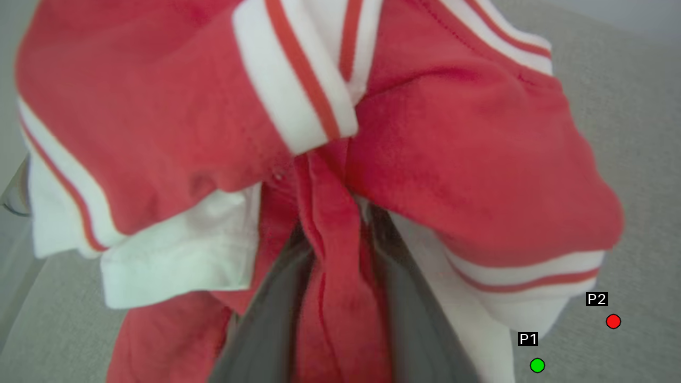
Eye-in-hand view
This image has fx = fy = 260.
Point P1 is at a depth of 11.3 centimetres.
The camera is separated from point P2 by 11.6 centimetres.
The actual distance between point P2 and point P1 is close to 4.5 centimetres.
